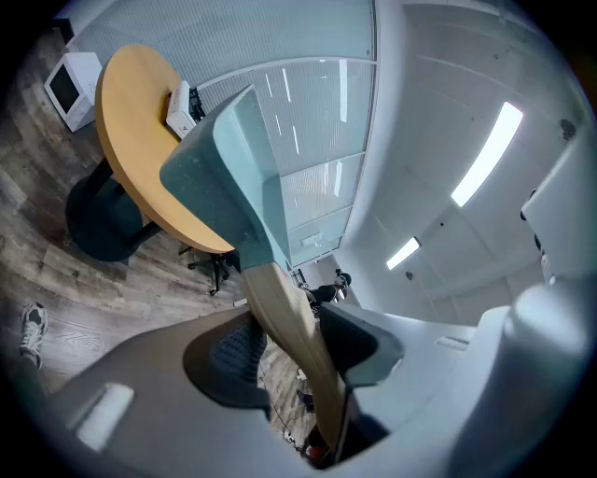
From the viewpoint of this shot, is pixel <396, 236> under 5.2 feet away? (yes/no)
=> No
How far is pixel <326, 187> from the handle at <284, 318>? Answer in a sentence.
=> That's roughly 6.7 feet.
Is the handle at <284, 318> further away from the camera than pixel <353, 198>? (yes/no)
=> No
